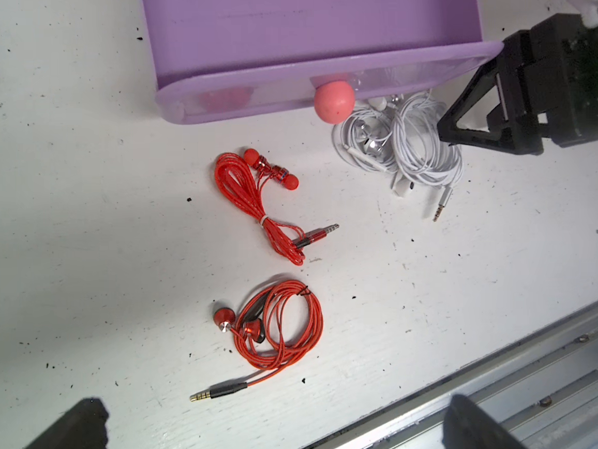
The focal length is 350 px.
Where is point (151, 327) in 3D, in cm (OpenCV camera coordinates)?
(-10.6, 6.8, 24.1)

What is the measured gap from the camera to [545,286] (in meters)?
0.337

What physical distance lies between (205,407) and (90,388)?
0.078 meters

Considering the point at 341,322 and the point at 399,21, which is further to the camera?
the point at 341,322

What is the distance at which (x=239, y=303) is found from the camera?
26.0cm

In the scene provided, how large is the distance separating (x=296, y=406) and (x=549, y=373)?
0.231 metres

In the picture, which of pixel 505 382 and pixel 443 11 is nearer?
pixel 443 11

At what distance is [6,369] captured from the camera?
0.214 metres

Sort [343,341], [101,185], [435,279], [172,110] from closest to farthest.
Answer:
[172,110] → [101,185] → [343,341] → [435,279]

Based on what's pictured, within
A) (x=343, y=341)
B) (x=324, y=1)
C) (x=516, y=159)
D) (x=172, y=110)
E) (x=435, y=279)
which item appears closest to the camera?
(x=172, y=110)

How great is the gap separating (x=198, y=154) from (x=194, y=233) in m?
0.058

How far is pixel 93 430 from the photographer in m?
0.086

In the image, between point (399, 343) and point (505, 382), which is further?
point (505, 382)

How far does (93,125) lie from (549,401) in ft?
1.421

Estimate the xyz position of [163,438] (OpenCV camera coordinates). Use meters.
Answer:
(-0.094, 0.137, 0.235)

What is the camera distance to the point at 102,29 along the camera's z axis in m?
0.258

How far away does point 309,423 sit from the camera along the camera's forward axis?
263 mm

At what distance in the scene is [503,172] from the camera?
34.2 cm

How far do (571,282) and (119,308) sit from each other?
394 mm

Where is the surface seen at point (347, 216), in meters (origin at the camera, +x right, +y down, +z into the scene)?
(0.039, -0.006, 0.292)

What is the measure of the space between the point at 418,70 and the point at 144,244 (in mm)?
213

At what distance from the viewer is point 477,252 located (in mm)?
322

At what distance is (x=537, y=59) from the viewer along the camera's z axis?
0.715 ft
